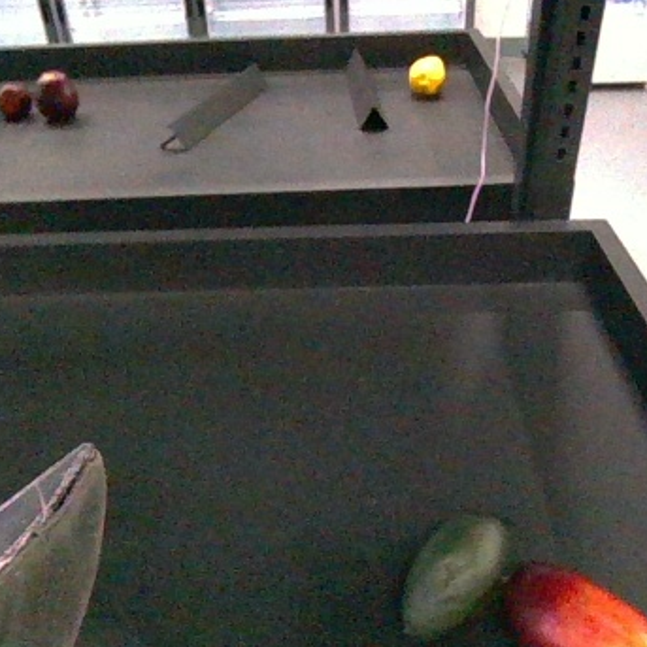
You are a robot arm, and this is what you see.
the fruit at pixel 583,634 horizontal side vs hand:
right
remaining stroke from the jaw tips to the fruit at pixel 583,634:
0.22 meters
